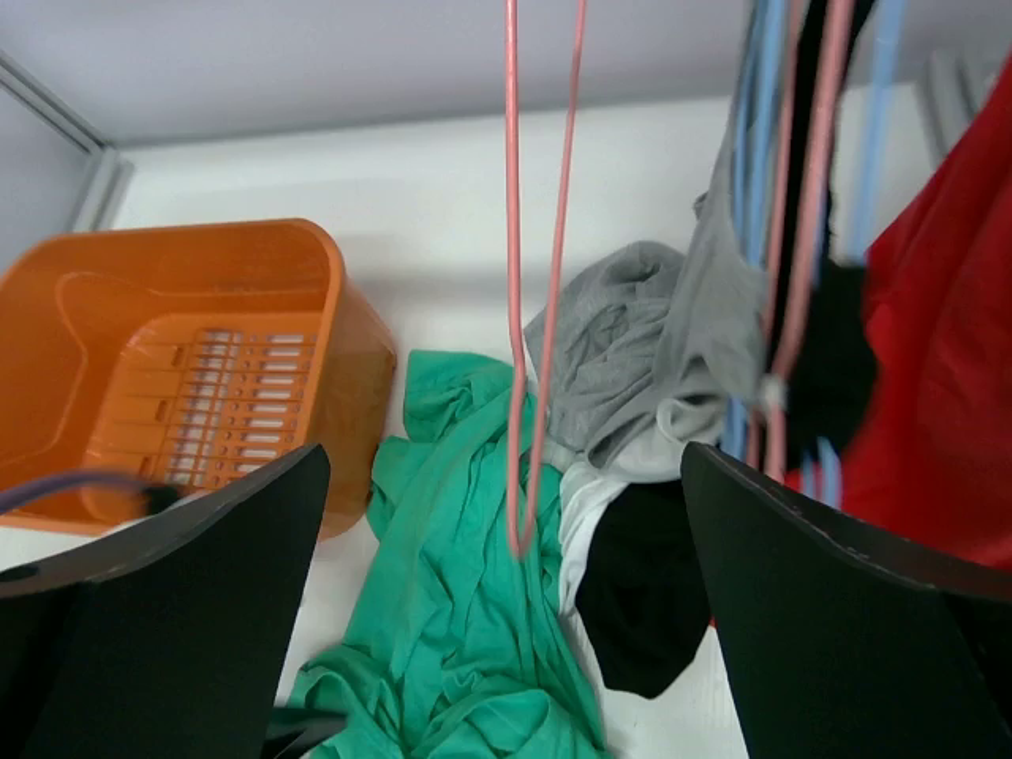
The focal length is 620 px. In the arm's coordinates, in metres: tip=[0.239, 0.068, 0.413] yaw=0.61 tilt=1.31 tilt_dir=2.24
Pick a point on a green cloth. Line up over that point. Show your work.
Green cloth: at (454, 664)
Spot straight below the gripper: (620, 594)
Offset right in the image ≈ -0.138 m
Offset up in the image ≈ -0.047 m
Image right, in the arm's axes = (cos(yaw), sin(yaw)) = (cos(0.61), sin(0.61)) = (0.820, 0.573)
Image up, in the arm's axes = (-sin(yaw), cos(yaw)) = (-0.573, 0.820)
Move = offset right * image right + offset up * image up = -0.138 * (0.820, 0.573) + (-0.047) * (-0.573, 0.820) = (-0.086, -0.118) m
Target = tip + move = (0.239, 0.068) + (-0.086, -0.118) = (0.153, -0.050) m
Distance to move = sqrt((-0.086)^2 + (-0.118)^2) = 0.146 m
Lined up before the move (within 0.02 m)? 0.146 >= 0.02, so no
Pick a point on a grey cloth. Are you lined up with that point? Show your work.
Grey cloth: at (612, 309)
Spot straight below the gripper: (620, 594)
Offset right in the image ≈ 0.011 m
Offset up in the image ≈ 0.248 m
Image right, in the arm's axes = (cos(yaw), sin(yaw)) = (cos(0.61), sin(0.61)) = (0.820, 0.573)
Image up, in the arm's axes = (-sin(yaw), cos(yaw)) = (-0.573, 0.820)
Move = offset right * image right + offset up * image up = 0.011 * (0.820, 0.573) + 0.248 * (-0.573, 0.820) = (-0.133, 0.210) m
Target = tip + move = (0.239, 0.068) + (-0.133, 0.210) = (0.106, 0.278) m
Distance to move = sqrt((-0.133)^2 + 0.210^2) = 0.249 m
Lined up (within 0.02 m)? 0.249 >= 0.02, so no
